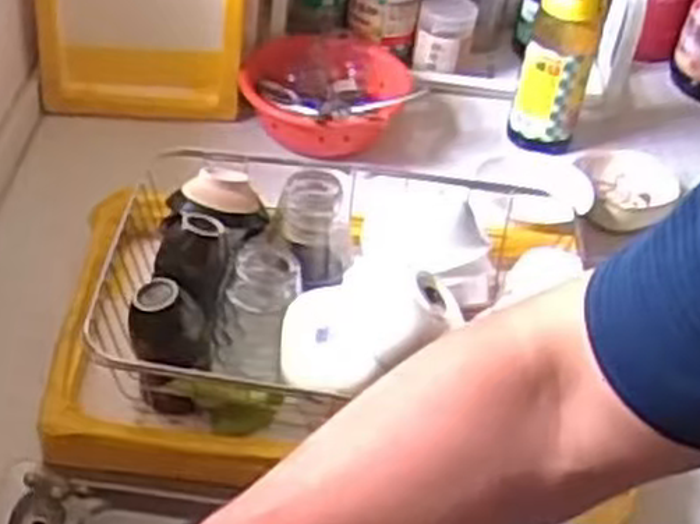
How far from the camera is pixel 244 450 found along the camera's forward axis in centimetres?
79.4

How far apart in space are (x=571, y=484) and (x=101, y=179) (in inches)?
32.97

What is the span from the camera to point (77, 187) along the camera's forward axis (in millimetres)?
1137

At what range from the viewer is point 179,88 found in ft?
4.02

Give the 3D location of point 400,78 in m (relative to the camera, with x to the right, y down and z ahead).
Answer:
(0.056, -0.214, 1.226)

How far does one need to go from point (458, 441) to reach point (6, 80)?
816 mm

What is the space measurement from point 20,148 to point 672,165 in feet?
2.31

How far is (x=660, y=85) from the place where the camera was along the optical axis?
1.38m

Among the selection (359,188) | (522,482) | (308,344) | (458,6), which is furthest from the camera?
(458,6)

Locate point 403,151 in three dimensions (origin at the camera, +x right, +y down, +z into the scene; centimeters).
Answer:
(5.8, -12.7, 120.9)

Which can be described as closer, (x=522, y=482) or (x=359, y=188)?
(x=522, y=482)

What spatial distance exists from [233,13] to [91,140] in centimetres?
22.3

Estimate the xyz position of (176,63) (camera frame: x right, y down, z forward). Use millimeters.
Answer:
(-206, -237, 1210)

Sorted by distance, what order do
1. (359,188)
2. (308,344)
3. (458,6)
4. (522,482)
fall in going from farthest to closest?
(458,6) > (359,188) > (308,344) > (522,482)

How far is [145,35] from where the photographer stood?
1.21 meters

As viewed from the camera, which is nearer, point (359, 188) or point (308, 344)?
point (308, 344)

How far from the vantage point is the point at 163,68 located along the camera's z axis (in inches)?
47.51

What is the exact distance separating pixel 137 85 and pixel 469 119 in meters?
0.40

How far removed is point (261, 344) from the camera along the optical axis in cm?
82.5

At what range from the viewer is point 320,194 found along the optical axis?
2.967ft

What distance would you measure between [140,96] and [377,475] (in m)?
0.83

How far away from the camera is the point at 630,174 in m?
1.15
